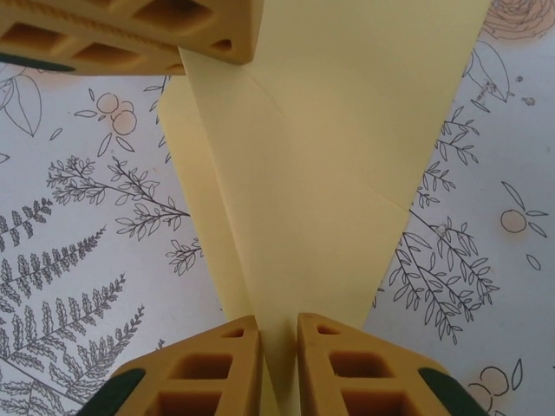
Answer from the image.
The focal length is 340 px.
Work out how far point column 62, row 345 is from the camera's viewpoint. Reply in plain English.
The depth at point column 62, row 345 is 11.2 centimeters.
Work out how far point column 457, row 169 is from the camera's viewpoint. Reply in plain English.
The depth at point column 457, row 169 is 11.9 centimeters.
Work out how far point column 174, row 133 is from the camera's viewpoint. Reply in plain English.
The depth at point column 174, row 133 is 12.3 centimeters.
Work out how far point column 413, row 291 is from the camera's viewpoint. Reply in plain English.
The depth at point column 413, row 291 is 11.2 centimeters.
